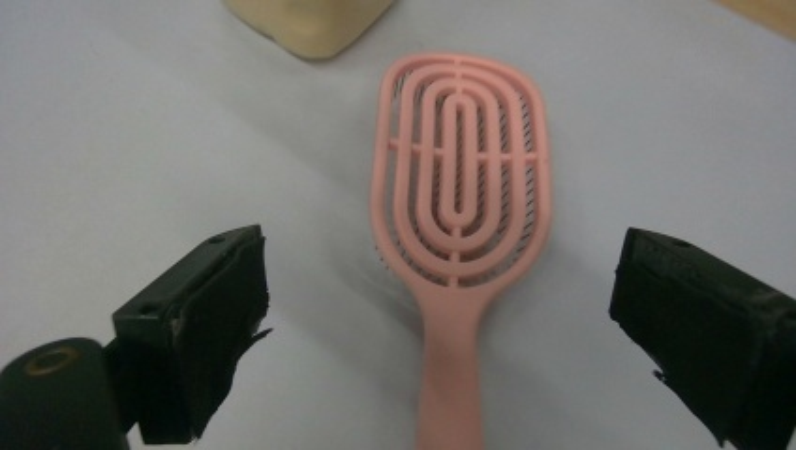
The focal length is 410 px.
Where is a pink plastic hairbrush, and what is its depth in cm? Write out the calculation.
Pixel: (460, 192)
Opposite edges: (382, 252), (539, 252)
Apparent size = 539 − 382 = 157 px
True size ≈ 6.2 cm
Depth = focal length × true size / apparent size = 410 × 6.2 / 157 = 16.2 cm
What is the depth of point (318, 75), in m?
0.215
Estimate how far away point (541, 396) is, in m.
0.173
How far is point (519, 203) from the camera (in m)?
0.165
